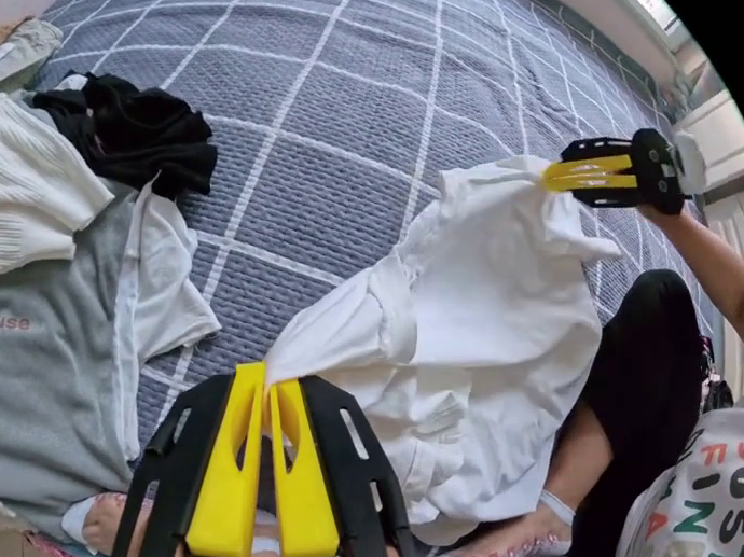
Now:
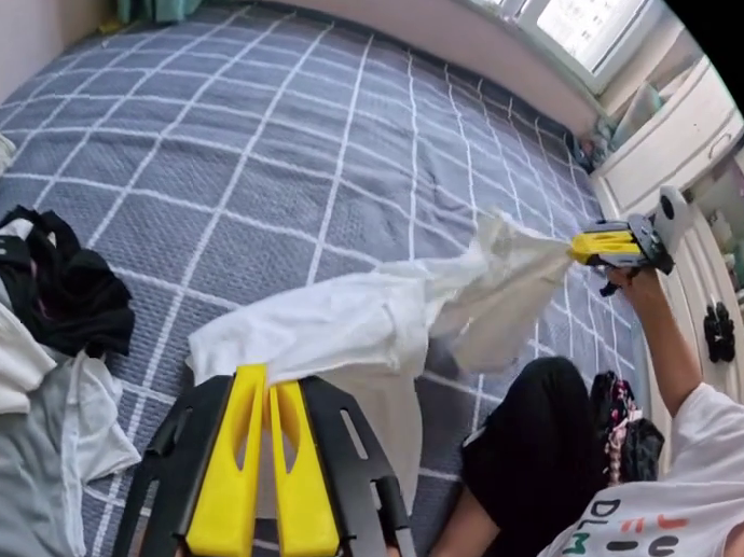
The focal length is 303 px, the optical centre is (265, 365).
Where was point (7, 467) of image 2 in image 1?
[40, 336]
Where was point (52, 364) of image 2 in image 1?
[108, 197]
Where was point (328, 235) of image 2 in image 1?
[438, 98]
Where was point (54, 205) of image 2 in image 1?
[111, 70]
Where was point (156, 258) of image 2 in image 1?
[240, 100]
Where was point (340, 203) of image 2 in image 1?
[445, 72]
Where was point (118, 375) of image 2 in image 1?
[193, 222]
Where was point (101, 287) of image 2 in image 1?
[175, 118]
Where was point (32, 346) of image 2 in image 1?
[84, 173]
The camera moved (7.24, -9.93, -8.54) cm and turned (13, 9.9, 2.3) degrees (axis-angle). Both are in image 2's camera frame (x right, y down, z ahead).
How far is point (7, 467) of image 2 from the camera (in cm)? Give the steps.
In image 1: (40, 336)
Lens distortion: too large to triangulate
Estimated depth ~ 29.5 cm
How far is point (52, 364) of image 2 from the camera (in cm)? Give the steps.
In image 1: (108, 197)
Lens distortion: too large to triangulate
Estimated depth ~ 33.0 cm
